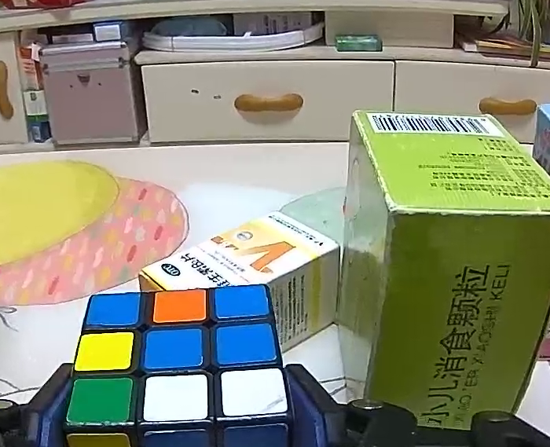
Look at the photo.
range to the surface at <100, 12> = 110.4 cm
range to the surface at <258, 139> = 121.2 cm
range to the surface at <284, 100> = 116.9 cm
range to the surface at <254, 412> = 11.1 cm
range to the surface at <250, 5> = 112.1 cm
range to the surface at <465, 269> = 13.2 cm
